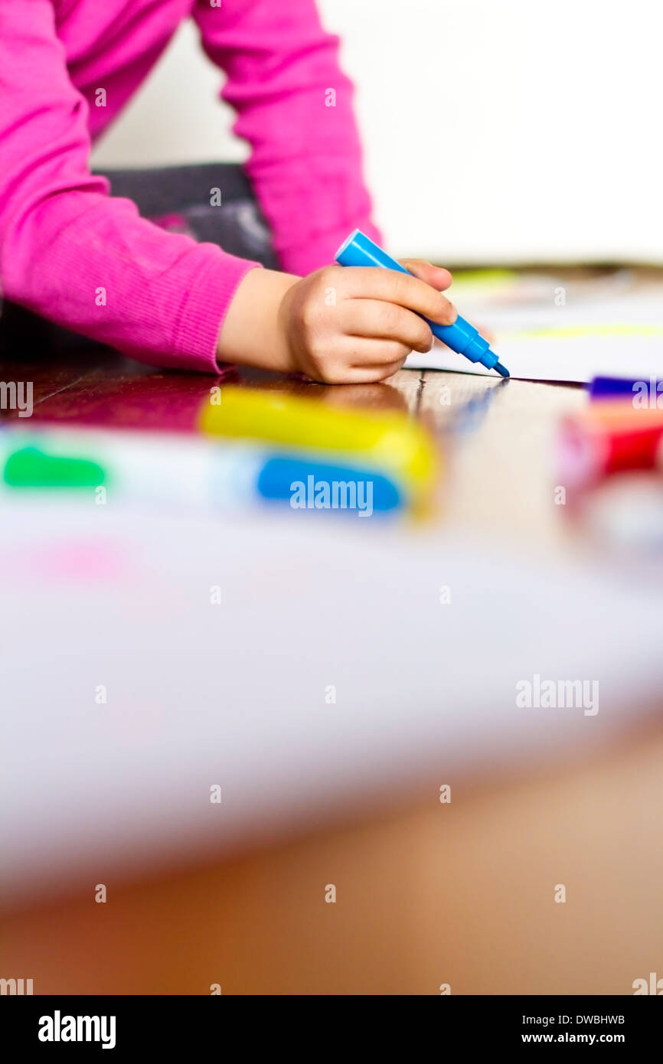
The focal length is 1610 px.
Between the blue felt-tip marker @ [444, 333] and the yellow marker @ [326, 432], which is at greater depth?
Farther: the blue felt-tip marker
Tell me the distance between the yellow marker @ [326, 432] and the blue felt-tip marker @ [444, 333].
It comes to 27.8 centimeters.
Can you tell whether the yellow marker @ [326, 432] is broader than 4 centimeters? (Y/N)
N
